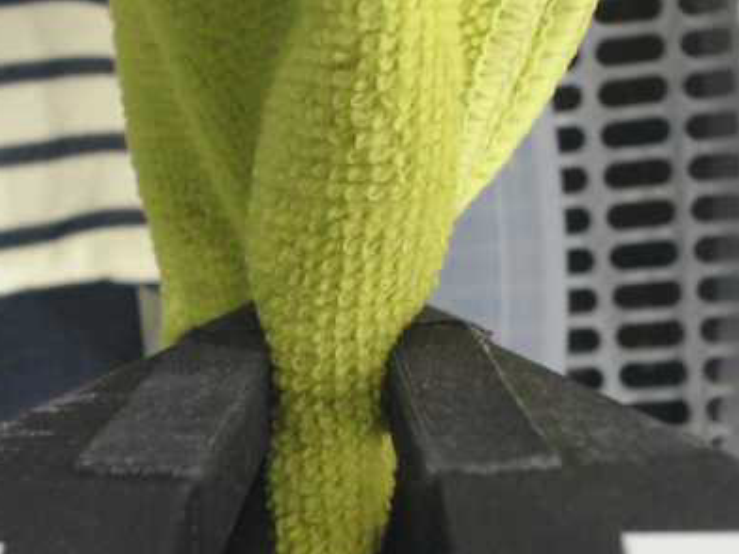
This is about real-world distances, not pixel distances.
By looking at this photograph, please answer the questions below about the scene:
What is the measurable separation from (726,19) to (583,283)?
95mm

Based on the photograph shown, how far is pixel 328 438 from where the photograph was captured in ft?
0.428

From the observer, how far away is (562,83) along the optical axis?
1.279ft

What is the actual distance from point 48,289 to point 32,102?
0.208 ft

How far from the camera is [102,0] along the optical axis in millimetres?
304

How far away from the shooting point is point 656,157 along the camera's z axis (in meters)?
0.395

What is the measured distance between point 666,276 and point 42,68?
21.3 cm

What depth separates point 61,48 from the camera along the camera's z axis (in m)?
0.298

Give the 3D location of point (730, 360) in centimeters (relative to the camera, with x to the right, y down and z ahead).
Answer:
(12.1, 2.8, 40.4)

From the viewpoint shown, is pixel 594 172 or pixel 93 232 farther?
pixel 594 172

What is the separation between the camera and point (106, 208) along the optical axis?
292mm

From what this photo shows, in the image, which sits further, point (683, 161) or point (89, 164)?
point (683, 161)

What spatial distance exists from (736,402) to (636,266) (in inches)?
2.21

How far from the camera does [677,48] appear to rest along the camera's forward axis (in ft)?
1.273

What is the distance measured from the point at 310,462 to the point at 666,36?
0.962 feet

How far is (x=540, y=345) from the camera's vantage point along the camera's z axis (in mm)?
325

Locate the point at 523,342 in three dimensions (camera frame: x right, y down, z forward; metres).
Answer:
(0.041, 0.018, 0.324)

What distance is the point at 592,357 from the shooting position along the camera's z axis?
1.325 feet

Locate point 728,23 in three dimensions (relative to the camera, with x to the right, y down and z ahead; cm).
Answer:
(11.3, -8.0, 37.7)
